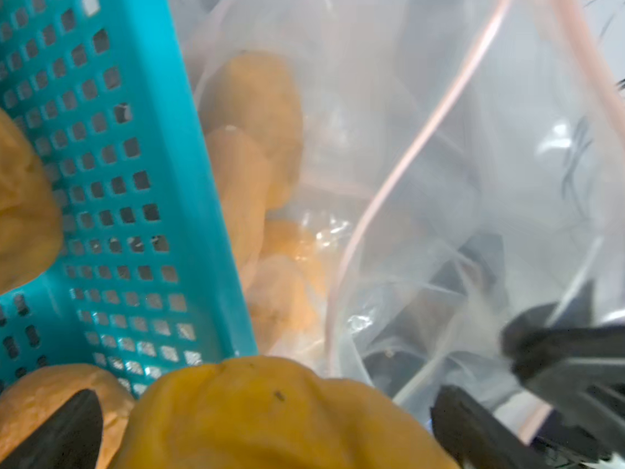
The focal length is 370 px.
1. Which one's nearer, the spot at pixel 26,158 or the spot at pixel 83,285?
the spot at pixel 26,158
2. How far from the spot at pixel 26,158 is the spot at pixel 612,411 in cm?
19.1 cm
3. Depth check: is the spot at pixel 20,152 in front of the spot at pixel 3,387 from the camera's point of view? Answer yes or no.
yes
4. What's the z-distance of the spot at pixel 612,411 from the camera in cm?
11.6 cm
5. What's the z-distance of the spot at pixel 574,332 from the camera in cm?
10.5 cm
